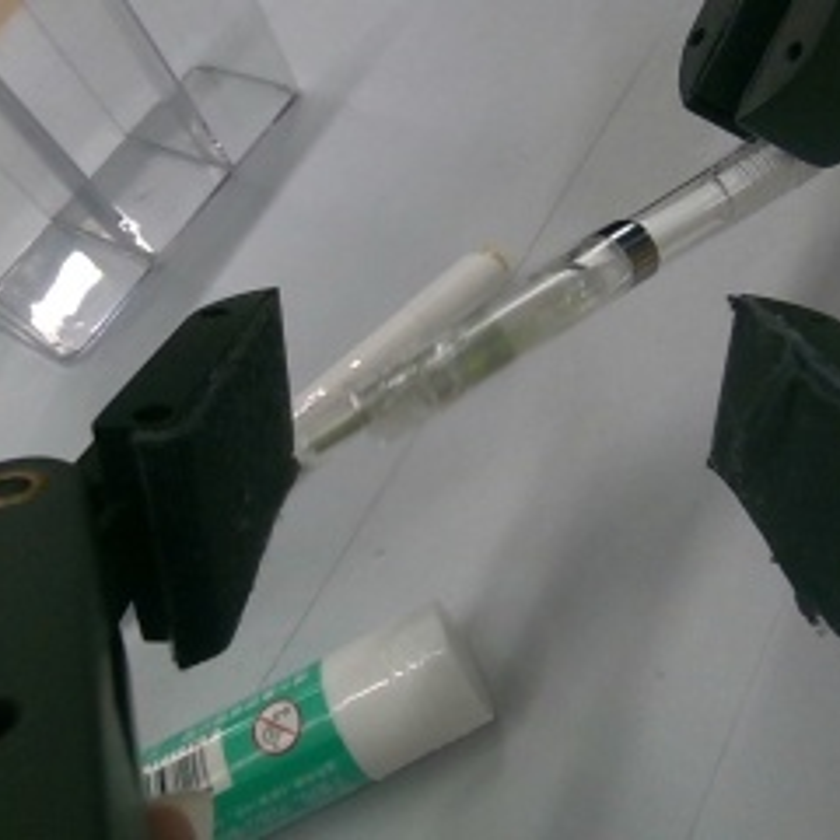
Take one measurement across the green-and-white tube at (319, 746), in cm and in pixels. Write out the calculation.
Real size ≈ 2.5 cm
Endpoints: (284, 677), (344, 796)
Apparent size = sqrt((344 - 284)^2 + (796 - 677)^2) = 133 px
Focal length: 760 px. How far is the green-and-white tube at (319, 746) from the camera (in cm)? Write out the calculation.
Depth = focal length * real size / apparent size = 760 * 2.5 / 133 = 14.3 cm
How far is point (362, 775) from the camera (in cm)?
14.2
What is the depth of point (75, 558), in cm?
6.7
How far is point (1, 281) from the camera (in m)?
0.204
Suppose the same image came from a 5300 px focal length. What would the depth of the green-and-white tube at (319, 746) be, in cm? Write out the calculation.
Depth = focal length * real size / apparent size = 5300 * 2.5 / 133 = 99.6 cm
